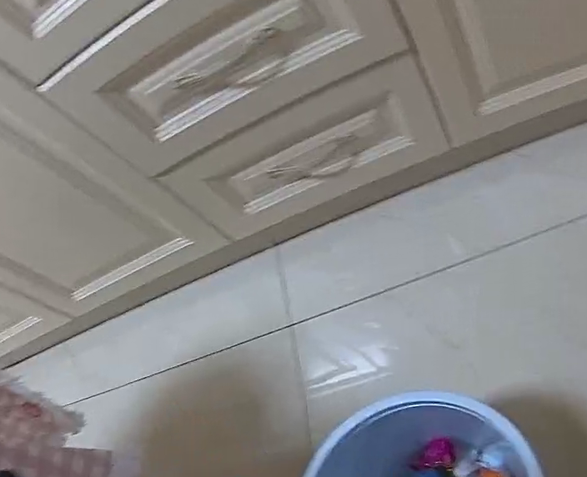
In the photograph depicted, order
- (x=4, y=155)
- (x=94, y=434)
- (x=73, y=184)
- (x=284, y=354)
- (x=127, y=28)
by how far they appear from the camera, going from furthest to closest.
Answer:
1. (x=94, y=434)
2. (x=284, y=354)
3. (x=73, y=184)
4. (x=4, y=155)
5. (x=127, y=28)

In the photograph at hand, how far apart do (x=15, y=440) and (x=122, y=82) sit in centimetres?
42.6

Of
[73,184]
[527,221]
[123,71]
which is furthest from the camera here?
[527,221]

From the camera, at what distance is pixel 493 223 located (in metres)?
0.810

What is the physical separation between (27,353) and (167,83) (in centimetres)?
88.0

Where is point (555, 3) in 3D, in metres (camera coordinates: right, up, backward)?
(0.351, 0.323, -0.569)

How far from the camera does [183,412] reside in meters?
0.904

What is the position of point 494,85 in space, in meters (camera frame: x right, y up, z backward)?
(0.294, 0.230, -0.689)

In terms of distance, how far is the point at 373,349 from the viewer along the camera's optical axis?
80.3 cm

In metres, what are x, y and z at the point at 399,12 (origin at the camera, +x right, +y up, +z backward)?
(0.133, 0.276, -0.572)

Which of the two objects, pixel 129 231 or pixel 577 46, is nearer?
pixel 577 46

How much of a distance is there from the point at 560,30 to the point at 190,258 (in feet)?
2.393

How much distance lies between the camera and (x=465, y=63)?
0.651m

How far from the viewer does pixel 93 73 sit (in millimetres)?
564

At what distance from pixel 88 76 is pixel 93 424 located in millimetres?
750

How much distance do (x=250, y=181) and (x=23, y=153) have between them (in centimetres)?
33.7

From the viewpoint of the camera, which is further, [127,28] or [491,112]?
[491,112]

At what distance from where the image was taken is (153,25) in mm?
533

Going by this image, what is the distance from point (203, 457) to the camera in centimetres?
84.1

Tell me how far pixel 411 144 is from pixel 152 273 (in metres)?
0.522

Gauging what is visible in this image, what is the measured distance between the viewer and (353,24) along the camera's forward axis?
0.581 m

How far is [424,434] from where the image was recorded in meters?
0.577
